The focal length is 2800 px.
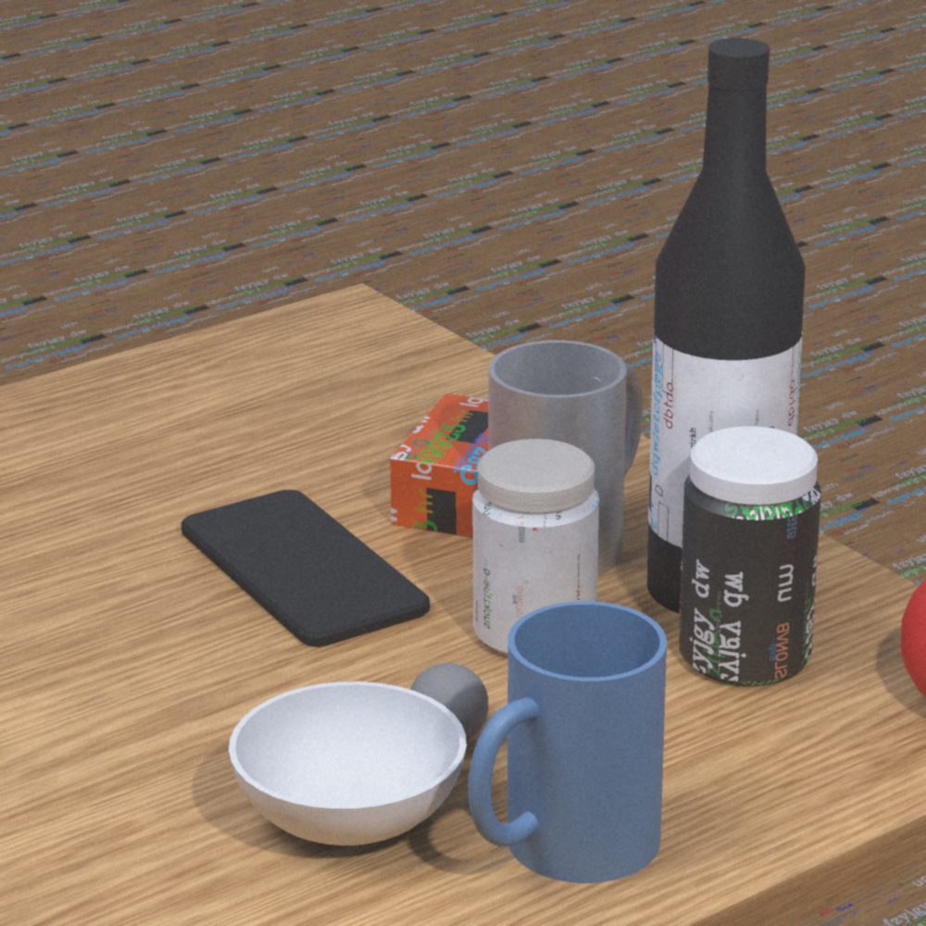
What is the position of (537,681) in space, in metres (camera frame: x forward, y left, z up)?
(1.222, -0.033, -0.095)

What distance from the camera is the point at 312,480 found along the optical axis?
1621 mm

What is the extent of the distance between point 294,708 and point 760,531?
242 millimetres

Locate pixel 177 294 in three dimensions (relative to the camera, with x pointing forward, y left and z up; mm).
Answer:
(3882, 396, 233)

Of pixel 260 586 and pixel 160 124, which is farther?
pixel 160 124

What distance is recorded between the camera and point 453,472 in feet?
5.06

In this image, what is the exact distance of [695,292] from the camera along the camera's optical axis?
1394mm

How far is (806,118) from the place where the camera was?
4.52m

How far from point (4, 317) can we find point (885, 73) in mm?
1676

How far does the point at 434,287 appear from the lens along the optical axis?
12.797ft

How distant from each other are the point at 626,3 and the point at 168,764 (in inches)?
152.80

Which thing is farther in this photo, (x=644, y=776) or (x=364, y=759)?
(x=364, y=759)

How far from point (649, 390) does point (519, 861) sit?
7.692 feet

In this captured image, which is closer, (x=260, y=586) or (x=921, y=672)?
(x=921, y=672)

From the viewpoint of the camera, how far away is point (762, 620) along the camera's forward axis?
138.9 cm

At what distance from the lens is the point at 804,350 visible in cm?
370.2

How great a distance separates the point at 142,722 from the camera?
1.38 m
